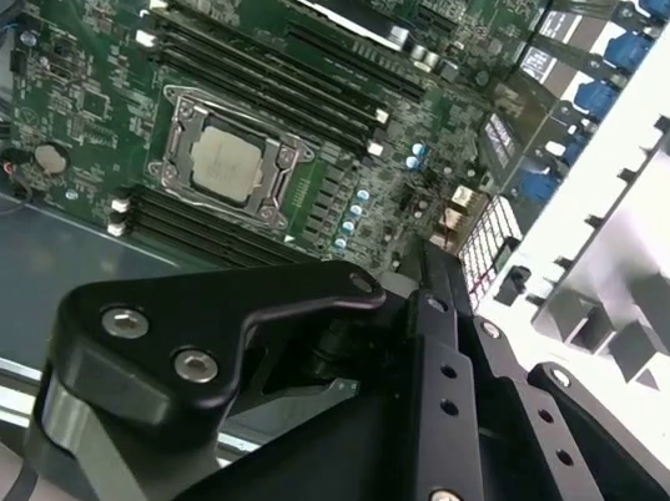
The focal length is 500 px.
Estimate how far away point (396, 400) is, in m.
0.092
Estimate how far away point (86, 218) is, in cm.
36.6
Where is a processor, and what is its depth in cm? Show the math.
Pixel: (231, 155)
Edge pixels: (190, 150), (259, 180)
Size in pixels = sqrt((259 - 190)^2 + (180 - 150)^2) = 75 px
Physical size: about 4.8 cm
Depth = focal length * physical size / size in pixels = 500 * 4.8 / 75 = 32.0 cm
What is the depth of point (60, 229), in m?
0.360
